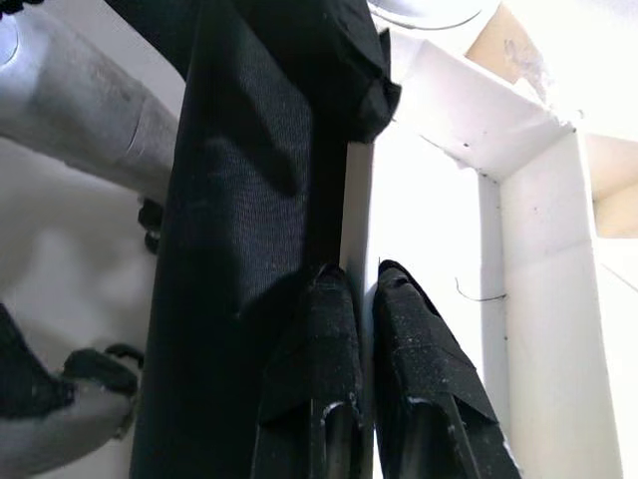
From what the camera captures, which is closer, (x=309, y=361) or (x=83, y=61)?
(x=309, y=361)

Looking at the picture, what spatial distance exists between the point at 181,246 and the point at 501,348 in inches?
5.14

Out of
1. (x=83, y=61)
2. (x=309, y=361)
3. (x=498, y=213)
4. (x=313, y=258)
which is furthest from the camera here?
(x=83, y=61)

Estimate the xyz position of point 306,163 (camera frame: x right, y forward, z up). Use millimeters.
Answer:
(-4, 133, 23)

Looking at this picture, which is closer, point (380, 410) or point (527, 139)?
point (380, 410)

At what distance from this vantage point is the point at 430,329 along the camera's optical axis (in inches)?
2.76

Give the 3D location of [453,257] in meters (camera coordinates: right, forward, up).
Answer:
(0.054, 0.164, -0.010)

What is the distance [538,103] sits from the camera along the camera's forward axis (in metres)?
0.160

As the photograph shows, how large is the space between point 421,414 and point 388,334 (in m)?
0.015

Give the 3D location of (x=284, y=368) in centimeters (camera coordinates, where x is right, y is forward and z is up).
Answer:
(-0.6, 6.5, -2.2)

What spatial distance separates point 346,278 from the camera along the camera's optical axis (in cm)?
9.2

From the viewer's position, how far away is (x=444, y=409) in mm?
58

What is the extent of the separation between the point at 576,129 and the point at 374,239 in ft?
0.404

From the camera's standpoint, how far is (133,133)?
0.364 metres

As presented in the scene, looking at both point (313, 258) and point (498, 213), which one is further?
point (498, 213)

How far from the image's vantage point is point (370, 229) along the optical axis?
95 millimetres

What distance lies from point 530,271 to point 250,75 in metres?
0.132

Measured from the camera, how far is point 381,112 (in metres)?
0.103

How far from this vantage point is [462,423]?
0.057 m

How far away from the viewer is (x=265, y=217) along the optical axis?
0.126m

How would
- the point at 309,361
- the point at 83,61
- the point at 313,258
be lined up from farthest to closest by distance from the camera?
the point at 83,61, the point at 313,258, the point at 309,361

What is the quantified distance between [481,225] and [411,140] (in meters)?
0.048

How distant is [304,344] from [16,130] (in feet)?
1.135
